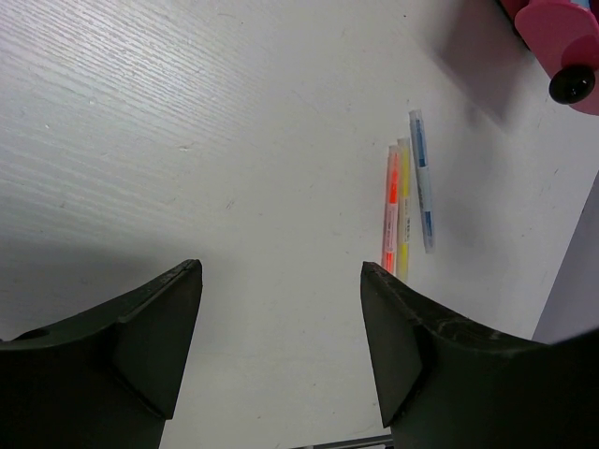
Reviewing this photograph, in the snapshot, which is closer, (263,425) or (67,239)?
(67,239)

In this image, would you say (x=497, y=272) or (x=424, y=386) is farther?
(x=497, y=272)

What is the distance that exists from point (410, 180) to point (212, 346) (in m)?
0.23

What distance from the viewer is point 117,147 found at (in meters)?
0.20

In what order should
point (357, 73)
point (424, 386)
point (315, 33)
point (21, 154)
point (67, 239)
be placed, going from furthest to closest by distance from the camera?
point (357, 73)
point (315, 33)
point (67, 239)
point (21, 154)
point (424, 386)

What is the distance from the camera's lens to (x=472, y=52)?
0.36 meters

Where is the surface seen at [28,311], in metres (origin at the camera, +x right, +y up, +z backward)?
(-0.144, -0.045, -0.198)

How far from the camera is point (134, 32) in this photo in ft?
0.64

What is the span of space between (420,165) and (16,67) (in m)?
0.31

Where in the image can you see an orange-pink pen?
(390, 207)

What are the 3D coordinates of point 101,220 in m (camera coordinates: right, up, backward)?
(-0.109, 0.004, -0.208)

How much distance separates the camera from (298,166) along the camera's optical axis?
276 millimetres

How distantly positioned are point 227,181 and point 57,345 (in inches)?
7.50

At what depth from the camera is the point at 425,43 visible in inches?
12.58

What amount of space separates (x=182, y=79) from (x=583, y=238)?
29.16 inches

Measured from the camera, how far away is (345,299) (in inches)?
13.46

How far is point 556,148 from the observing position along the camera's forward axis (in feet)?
1.70

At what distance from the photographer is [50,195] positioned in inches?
7.54

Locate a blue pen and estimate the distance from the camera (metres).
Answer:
[421,179], 0.357 metres
